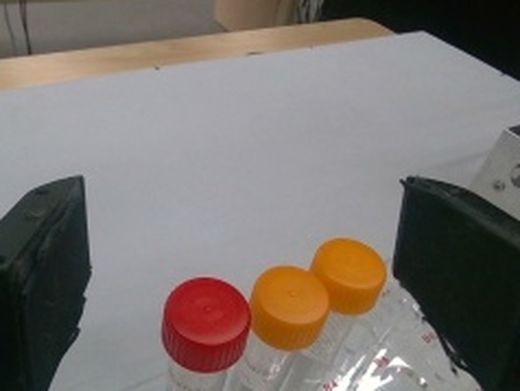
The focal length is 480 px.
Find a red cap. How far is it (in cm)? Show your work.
Position in the image: (206, 315)
Endpoints: (200, 372), (211, 281)
Size in the image = sqrt((211 - 200)**2 + (372 - 281)**2) = 92 px
Actual size ~ 2.2 cm
Distance = focal length * actual size / size in the image = 480 * 2.2 / 92 = 11.5 cm
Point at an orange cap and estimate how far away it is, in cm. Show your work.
Position in the image: (289, 302)
Endpoints: (276, 345), (302, 268)
Size in the image = sqrt((302 - 276)**2 + (345 - 268)**2) = 81 px
Actual size ~ 2.2 cm
Distance = focal length * actual size / size in the image = 480 * 2.2 / 81 = 13.0 cm
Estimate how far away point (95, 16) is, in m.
2.325
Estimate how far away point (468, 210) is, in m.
0.084
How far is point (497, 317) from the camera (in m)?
0.077
